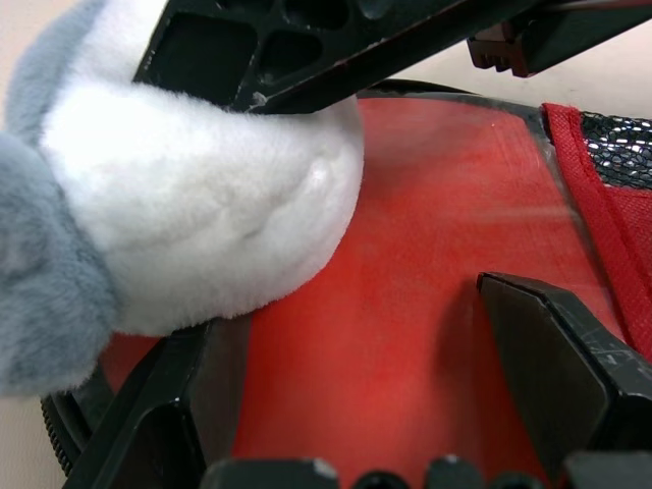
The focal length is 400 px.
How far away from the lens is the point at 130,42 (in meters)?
0.066

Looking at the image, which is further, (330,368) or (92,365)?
(330,368)

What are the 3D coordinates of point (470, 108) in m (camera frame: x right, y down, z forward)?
(0.053, -0.051, 0.148)

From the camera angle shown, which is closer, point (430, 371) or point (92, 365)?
point (92, 365)

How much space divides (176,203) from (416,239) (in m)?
0.072

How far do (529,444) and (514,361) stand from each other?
17 mm

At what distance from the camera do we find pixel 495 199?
122 mm

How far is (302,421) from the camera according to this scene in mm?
87

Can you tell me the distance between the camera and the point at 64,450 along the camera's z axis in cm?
8.5

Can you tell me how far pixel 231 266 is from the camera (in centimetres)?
7.0

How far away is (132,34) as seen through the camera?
0.067m

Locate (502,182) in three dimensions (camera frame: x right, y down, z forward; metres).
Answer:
(0.055, -0.020, 0.126)

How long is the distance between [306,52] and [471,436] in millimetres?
81

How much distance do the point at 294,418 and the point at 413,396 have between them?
0.026 metres

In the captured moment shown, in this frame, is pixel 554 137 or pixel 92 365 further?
pixel 554 137

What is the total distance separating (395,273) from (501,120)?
7.8 cm

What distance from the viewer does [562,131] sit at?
140 mm

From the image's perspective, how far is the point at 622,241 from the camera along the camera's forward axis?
0.110 metres

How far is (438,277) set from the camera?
0.348ft

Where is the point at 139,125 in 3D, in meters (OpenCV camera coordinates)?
(-0.027, -0.017, 0.057)

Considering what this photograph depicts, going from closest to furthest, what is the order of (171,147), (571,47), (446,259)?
(171,147), (571,47), (446,259)

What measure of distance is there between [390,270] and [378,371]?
0.027 m

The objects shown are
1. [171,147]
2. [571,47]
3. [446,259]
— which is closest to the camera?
[171,147]
